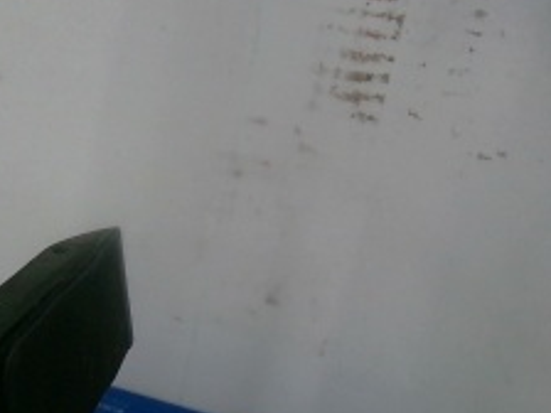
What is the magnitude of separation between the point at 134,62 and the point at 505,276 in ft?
0.781

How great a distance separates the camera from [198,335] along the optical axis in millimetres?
312

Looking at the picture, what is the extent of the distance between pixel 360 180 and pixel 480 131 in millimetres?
69

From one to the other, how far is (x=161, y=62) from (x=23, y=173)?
0.107 metres

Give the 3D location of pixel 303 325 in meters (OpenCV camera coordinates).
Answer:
(0.016, 0.068, 0.301)

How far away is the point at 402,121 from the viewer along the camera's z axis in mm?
286

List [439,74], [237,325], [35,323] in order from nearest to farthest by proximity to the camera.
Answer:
1. [35,323]
2. [439,74]
3. [237,325]

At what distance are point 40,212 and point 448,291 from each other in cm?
24.1

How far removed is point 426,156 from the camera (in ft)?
0.936

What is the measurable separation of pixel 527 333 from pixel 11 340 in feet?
0.920

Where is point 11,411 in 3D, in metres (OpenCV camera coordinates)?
(-0.031, 0.024, 0.062)

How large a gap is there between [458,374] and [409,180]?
4.37 inches

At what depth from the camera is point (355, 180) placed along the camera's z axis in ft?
0.957

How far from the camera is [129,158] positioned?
1.024ft

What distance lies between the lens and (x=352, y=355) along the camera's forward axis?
29.7 cm

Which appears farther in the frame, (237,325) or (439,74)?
(237,325)

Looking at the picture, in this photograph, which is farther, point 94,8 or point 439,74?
point 94,8

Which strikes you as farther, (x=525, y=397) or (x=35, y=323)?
(x=525, y=397)

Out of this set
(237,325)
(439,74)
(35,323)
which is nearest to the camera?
(35,323)

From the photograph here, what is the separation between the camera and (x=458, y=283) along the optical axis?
0.286 metres

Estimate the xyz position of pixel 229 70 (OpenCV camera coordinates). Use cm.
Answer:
(-2.5, -7.6, 30.0)

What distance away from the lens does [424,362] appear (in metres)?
0.291

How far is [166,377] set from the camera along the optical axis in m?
0.316
